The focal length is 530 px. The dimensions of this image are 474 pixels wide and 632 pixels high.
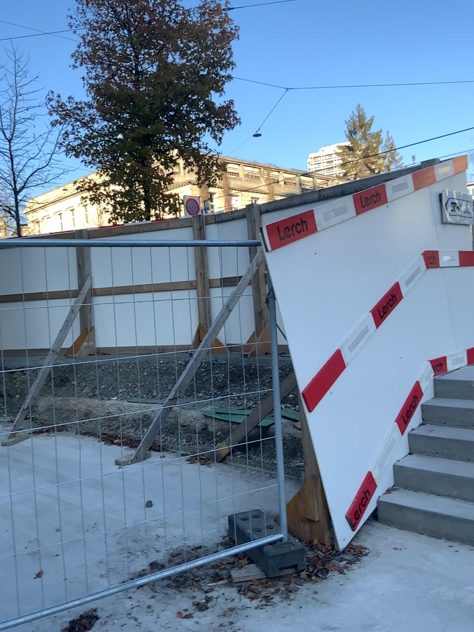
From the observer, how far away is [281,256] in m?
3.14

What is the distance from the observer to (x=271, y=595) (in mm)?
2891

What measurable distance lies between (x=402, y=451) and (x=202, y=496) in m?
1.68

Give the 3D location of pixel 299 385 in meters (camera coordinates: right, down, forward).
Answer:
(0.38, 0.46, 3.19)

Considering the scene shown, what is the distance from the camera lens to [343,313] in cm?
367

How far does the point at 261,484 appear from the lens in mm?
4664

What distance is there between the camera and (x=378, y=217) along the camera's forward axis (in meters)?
4.08

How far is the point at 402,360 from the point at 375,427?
69 centimetres

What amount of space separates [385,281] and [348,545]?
197 cm

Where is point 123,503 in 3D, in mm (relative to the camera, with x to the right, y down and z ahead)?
(-939, 1624, 4387)

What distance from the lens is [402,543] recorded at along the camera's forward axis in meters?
3.40

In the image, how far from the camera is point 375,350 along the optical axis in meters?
4.00

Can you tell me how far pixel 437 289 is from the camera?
15.6ft

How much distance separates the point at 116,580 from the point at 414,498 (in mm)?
2024

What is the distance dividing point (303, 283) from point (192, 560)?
1753 millimetres

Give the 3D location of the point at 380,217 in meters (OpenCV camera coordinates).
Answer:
(1.13, -0.72, 4.11)

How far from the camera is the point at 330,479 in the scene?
344cm

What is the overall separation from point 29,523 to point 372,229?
3462mm
